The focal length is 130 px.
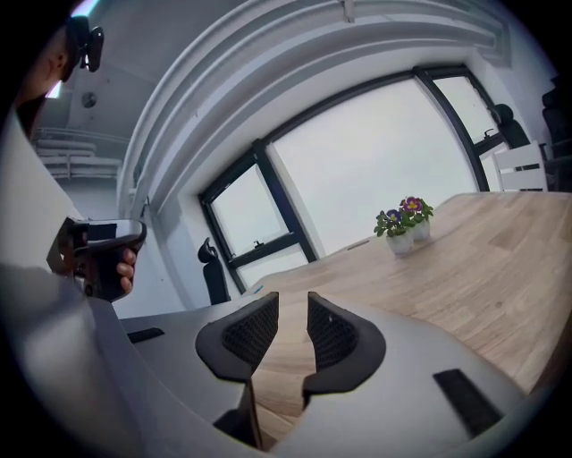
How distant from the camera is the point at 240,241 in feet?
4.44

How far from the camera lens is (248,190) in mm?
1213

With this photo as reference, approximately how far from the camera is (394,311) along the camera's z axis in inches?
7.82

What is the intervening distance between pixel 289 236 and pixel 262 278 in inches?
15.97

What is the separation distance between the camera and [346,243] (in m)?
1.05

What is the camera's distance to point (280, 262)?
4.024 ft

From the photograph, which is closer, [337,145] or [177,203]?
[337,145]

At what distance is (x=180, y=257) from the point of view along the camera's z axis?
1292 mm

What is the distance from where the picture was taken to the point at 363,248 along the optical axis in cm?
58.8

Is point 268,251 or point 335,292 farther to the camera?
point 268,251

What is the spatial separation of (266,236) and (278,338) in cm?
100.3

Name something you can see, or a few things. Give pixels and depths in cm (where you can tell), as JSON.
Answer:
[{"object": "flower pot", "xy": [403, 224], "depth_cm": 33.2}, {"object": "tabletop", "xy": [465, 258]}]

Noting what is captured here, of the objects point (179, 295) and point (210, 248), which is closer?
point (210, 248)

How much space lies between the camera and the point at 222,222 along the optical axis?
1.38 meters

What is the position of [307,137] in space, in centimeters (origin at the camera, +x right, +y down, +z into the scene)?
(13.9, -75.4, 99.8)

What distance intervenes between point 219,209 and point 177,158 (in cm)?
67.4

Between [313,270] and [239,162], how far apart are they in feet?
3.75

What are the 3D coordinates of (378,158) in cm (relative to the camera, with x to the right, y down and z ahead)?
(66.0, -52.2, 85.2)
